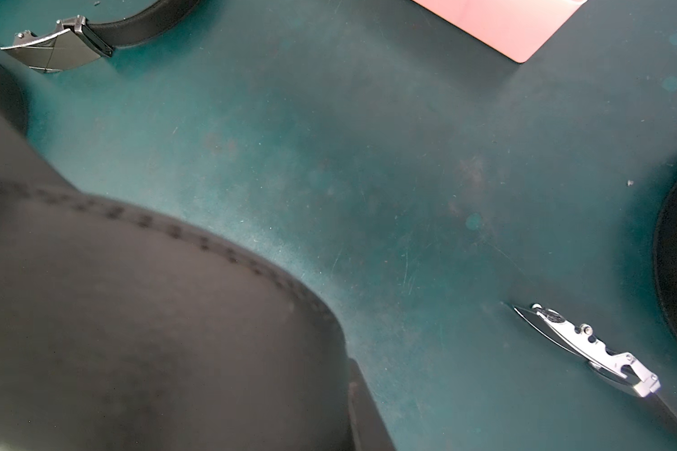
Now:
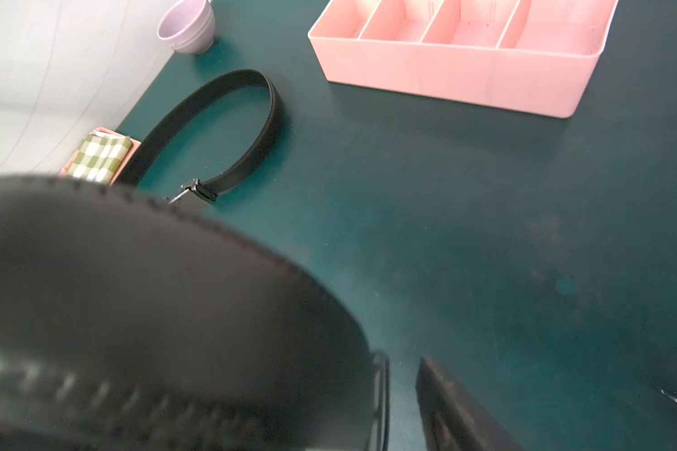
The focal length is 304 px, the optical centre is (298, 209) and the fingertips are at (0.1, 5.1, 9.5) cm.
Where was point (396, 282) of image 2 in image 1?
[329, 197]
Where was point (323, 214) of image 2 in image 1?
[259, 108]
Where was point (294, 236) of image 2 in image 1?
[222, 126]
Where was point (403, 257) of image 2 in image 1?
[340, 172]
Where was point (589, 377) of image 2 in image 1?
[469, 294]
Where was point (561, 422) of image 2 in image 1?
[440, 326]
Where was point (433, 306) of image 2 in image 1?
[360, 225]
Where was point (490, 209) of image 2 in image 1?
[430, 140]
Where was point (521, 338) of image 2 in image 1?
[428, 260]
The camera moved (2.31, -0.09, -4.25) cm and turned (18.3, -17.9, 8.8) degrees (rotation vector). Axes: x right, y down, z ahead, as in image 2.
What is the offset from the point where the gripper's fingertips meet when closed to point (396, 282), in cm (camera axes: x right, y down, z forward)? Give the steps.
In image 1: (329, 197)
Lens distortion: small
Corrected for the turn = (329, 197) rotated by (-18.3, 17.9, -8.8) degrees = (441, 287)
Disparity in x = 441 − 396 = 45 px
Pixels from centre = 441 − 298 = 143 px
Depth = (focal length × move right − pixels from centre × move ahead) / disparity = (304 × 2.31 − 143 × (-4.25)) / 45 = (702.24 − (-607.75)) / 45 = 1309.99 / 45 = 29.1 cm
Right of the camera ≈ 9.4 cm
Down from the camera ≈ 6.6 cm
Offset = (right, down, depth) − fingertips = (9.4, 6.6, 29.1) − (0.1, 5.1, 9.5) = (9.3, 1.5, 19.6) cm
Between the fingers? no
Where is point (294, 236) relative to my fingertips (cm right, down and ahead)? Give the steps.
In image 1: (222, 126)
Lens distortion: small
Corrected for the turn = (222, 126) rotated by (-18.3, 17.9, -8.8) degrees = (316, 231)
Disparity in x = 316 − 294 = 22 px
Pixels from centre = 316 − 298 = 18 px
Depth = (focal length × move right − pixels from centre × move ahead) / disparity = (304 × 2.31 − 18 × (-4.25)) / 22 = (702.24 − (-76.5)) / 22 = 778.74 / 22 = 35.4 cm
Right of the camera ≈ -0.4 cm
Down from the camera ≈ 2.9 cm
Offset = (right, down, depth) − fingertips = (-0.4, 2.9, 35.4) − (0.1, 5.1, 9.5) = (-0.5, -2.2, 25.9) cm
Between the fingers? no
